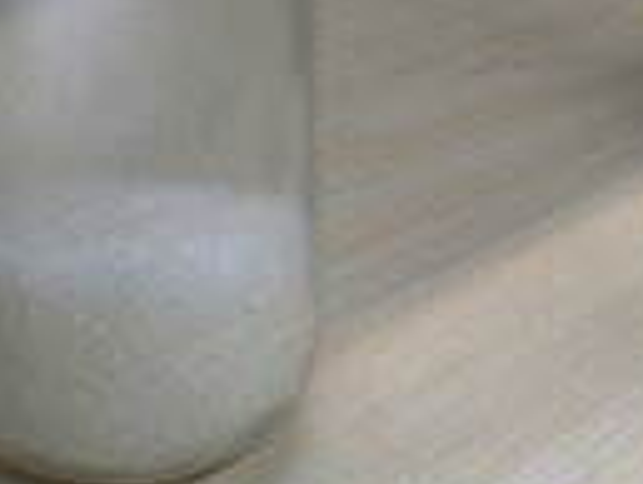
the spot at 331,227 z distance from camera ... 0.250 metres
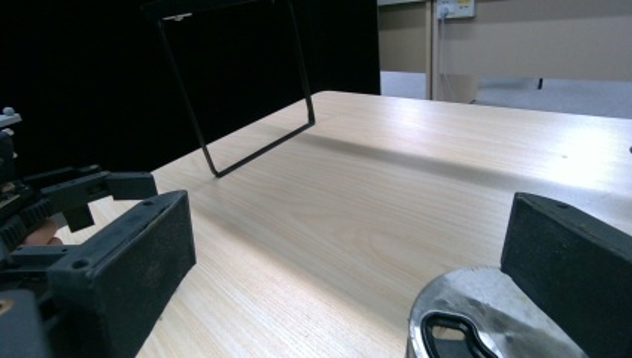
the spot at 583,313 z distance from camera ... 0.065 metres
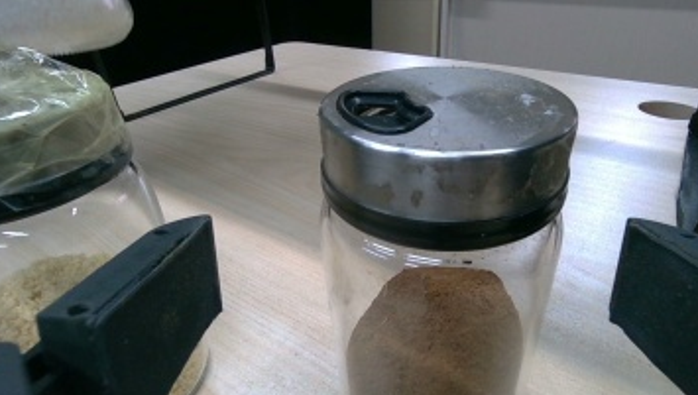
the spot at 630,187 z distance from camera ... 0.260 metres
